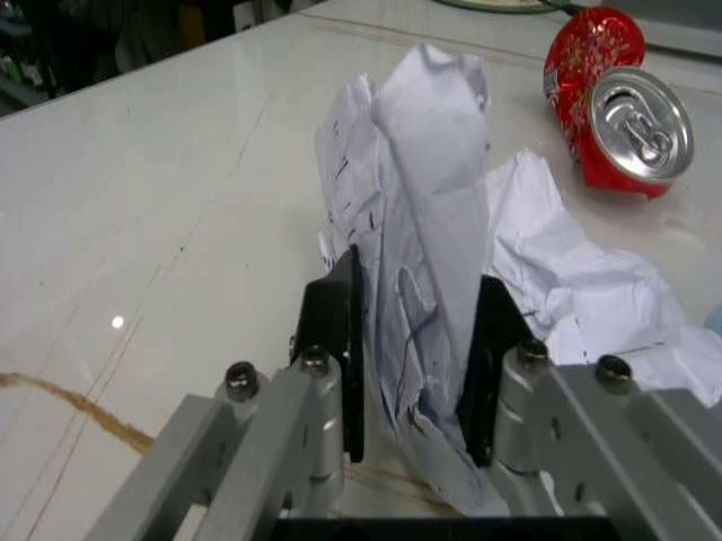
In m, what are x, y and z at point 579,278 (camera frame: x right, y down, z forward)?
(0.088, 0.003, 0.145)

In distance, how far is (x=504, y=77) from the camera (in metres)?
0.31

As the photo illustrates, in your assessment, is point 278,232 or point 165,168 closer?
point 278,232

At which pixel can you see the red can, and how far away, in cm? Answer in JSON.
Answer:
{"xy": [610, 95], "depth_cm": 18.6}

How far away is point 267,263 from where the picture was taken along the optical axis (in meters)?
0.16

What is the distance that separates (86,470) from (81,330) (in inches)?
1.92

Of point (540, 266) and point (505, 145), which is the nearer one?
point (540, 266)

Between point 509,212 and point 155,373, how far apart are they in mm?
150

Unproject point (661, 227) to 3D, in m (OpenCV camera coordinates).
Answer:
(0.153, -0.016, 0.183)

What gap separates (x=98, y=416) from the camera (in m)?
0.12

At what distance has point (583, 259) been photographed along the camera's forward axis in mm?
149

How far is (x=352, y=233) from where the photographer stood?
0.441ft

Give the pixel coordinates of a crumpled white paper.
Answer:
[424, 202]

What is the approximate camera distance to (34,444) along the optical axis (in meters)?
0.11

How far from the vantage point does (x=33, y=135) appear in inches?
9.20

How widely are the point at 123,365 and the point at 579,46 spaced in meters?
0.28

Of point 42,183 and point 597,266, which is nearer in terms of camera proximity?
point 597,266

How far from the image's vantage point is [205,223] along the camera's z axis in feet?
0.59

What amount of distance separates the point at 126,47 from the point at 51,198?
1.62 m
